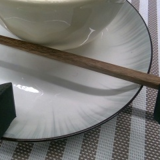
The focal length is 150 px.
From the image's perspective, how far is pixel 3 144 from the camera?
0.337 ft

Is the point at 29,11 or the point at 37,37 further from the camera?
the point at 37,37

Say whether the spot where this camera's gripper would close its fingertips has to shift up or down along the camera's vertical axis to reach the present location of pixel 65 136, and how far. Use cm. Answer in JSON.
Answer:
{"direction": "down", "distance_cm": 2.5}

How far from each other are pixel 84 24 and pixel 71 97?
0.056 meters

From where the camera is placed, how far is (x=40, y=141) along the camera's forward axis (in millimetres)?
77

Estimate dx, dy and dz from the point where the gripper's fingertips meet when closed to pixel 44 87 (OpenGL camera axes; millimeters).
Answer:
(-32, 0, -7)

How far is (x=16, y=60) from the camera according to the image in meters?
0.131

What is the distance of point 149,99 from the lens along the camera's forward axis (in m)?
0.130

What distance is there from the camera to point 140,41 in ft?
0.426

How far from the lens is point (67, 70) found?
0.425 feet

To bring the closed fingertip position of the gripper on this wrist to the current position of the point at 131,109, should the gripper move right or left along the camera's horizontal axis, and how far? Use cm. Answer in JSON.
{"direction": "right", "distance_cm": 4.2}

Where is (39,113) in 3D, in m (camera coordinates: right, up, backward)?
(-0.030, -0.025, -0.107)

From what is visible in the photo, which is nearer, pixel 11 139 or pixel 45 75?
pixel 11 139

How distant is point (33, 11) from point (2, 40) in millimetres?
36

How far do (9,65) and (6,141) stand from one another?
0.065m

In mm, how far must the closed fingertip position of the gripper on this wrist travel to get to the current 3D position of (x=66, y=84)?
17

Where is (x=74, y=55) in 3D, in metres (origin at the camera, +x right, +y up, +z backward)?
(-0.004, 0.016, -0.095)

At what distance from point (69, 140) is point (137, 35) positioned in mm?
109

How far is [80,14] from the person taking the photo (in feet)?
0.262

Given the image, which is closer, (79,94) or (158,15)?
(79,94)

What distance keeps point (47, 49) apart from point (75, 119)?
54mm

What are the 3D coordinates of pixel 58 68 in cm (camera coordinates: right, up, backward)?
(-2.0, 1.1, -13.0)

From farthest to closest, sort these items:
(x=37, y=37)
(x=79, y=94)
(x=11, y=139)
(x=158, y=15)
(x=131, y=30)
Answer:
(x=158, y=15), (x=131, y=30), (x=79, y=94), (x=37, y=37), (x=11, y=139)

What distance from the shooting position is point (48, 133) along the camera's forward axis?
0.084m

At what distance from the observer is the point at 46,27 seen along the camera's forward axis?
8.7 cm

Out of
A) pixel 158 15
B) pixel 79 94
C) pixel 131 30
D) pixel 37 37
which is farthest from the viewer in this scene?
pixel 158 15

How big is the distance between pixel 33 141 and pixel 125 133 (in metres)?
0.071
